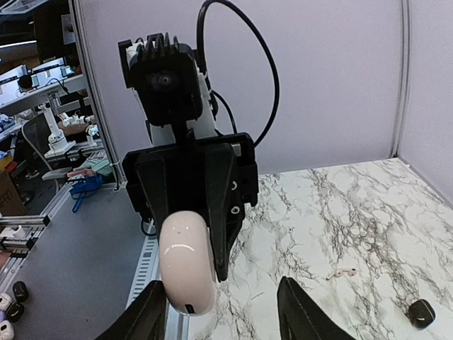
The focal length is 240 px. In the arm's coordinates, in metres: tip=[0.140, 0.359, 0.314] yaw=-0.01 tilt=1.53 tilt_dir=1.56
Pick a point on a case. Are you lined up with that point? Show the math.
Case: pixel (185, 269)
Spot straight below the gripper: below the image
Gap right in the image ≈ -0.012 m
Gap up in the image ≈ -0.002 m
Image right, in the arm's axes = (cos(yaw), sin(yaw)) = (cos(-0.01), sin(-0.01)) = (1.000, -0.010)
Image up, in the arm's axes = (-sin(yaw), cos(yaw)) = (0.010, 1.000)
Move = gap right * image right + gap up * image up = -0.012 * (1.000, -0.010) + (-0.002) * (0.010, 1.000) = (-0.012, -0.002) m
Goal = tip + move = (0.140, 0.359) + (-0.012, -0.002) = (0.128, 0.357) m
Distance to move = sqrt((-0.012)^2 + (-0.002)^2) = 0.012 m
Lined up (within 0.02 m)? 0.012 < 0.02, so yes
